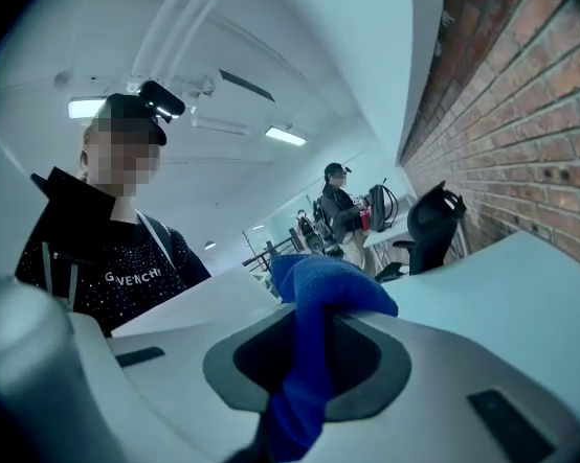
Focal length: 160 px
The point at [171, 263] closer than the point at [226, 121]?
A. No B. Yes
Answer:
B.
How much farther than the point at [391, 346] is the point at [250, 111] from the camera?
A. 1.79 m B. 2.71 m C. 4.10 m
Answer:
A.
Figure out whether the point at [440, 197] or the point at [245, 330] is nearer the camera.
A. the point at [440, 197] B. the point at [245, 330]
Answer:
B.
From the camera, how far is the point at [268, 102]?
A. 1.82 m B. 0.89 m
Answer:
A.
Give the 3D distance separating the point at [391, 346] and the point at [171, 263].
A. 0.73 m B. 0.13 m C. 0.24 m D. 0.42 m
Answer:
D.
